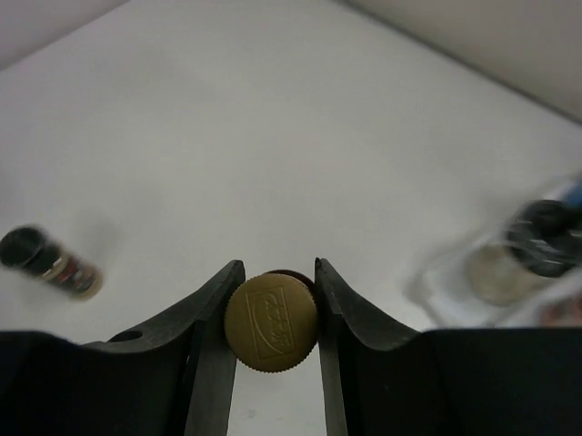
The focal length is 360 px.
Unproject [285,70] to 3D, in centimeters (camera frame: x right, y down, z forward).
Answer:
(-1.1, -22.2, 52.8)

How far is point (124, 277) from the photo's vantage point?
0.387m

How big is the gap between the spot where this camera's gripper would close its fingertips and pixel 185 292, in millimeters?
260

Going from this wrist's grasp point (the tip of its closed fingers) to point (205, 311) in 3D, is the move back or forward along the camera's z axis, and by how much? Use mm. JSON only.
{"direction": "back", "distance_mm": 58}

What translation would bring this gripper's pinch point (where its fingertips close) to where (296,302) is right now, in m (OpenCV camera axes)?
(0.006, 0.004, -0.046)

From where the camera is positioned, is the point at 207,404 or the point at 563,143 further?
the point at 563,143

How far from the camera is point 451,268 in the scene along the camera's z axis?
0.376 metres

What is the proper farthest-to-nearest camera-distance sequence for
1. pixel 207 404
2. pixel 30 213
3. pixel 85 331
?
pixel 30 213
pixel 85 331
pixel 207 404

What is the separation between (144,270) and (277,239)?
5.89 inches

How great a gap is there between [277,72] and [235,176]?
19.1cm

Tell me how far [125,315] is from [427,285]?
0.310 meters

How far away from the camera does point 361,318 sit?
8.5cm

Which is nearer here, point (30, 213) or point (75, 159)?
point (30, 213)

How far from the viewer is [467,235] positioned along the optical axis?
0.401 metres

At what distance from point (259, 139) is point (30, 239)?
0.275m

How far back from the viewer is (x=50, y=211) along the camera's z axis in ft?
1.403

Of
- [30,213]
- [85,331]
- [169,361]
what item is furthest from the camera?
[30,213]

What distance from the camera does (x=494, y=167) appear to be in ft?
1.451

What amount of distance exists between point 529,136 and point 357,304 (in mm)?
489

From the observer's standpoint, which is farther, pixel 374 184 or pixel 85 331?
pixel 374 184

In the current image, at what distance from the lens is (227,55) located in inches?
21.49

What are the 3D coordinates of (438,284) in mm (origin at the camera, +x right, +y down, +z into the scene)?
(148, 65, 362)

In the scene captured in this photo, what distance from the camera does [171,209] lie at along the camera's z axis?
42.5 centimetres

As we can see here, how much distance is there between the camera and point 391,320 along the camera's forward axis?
0.276ft

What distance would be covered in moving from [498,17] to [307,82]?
270 millimetres

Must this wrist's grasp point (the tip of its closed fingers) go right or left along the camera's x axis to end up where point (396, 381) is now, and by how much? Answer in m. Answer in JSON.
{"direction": "right", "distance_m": 0.019}

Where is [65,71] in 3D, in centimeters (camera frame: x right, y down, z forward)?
(-34.6, -22.7, 54.0)
